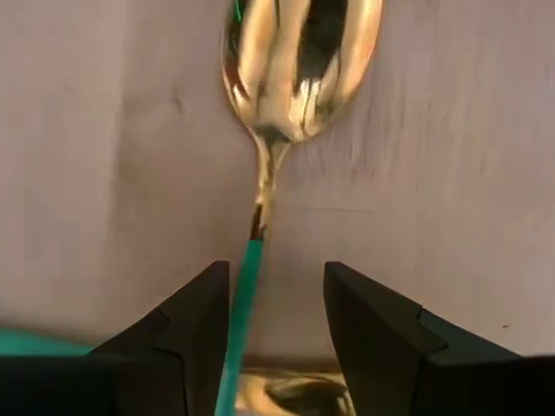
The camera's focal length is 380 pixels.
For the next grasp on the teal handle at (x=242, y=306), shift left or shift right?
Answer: Left
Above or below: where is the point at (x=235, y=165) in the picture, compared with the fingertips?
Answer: Above
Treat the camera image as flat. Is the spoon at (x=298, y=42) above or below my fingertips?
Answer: Above
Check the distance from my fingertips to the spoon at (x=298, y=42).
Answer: 6.6 centimetres
